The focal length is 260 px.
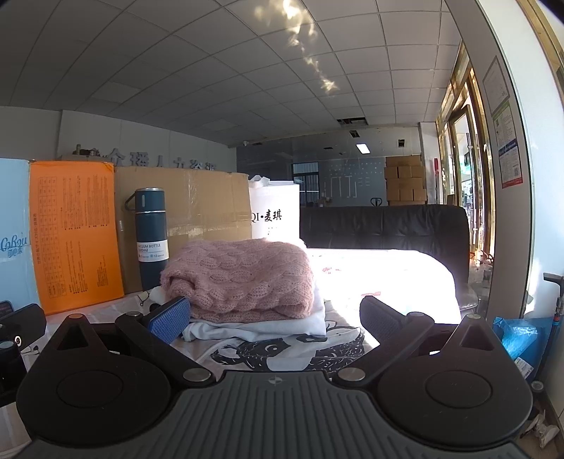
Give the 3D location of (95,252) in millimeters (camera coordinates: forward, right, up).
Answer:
(422, -341, -34)

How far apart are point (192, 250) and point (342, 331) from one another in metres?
0.223

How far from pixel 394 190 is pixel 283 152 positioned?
2.842 metres

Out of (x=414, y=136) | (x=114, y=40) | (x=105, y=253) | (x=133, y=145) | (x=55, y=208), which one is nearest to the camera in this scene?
(x=55, y=208)

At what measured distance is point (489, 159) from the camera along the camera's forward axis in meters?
1.845

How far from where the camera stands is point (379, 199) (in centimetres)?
508.2

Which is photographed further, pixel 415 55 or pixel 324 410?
pixel 415 55

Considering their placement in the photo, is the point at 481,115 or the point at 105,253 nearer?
the point at 105,253

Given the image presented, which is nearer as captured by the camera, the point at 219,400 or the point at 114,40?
the point at 219,400

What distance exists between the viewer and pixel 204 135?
5063mm

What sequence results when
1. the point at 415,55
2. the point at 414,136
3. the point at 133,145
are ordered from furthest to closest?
1. the point at 414,136
2. the point at 133,145
3. the point at 415,55

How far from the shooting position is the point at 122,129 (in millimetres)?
3601

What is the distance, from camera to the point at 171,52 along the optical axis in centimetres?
208.0

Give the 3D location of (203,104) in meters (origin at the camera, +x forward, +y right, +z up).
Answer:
(3.574, -1.060, 1.980)

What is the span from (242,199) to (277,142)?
17.342 feet

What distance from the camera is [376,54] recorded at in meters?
2.222

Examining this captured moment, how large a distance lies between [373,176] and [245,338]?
546.3 cm

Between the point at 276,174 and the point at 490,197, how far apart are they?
444.0 cm

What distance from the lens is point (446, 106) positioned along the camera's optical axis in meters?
3.004

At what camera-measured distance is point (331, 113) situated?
4117mm

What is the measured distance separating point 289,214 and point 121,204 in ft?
1.875

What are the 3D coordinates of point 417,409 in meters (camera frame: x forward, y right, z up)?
(0.041, 0.031, -0.037)

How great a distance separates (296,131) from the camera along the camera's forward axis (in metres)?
5.223
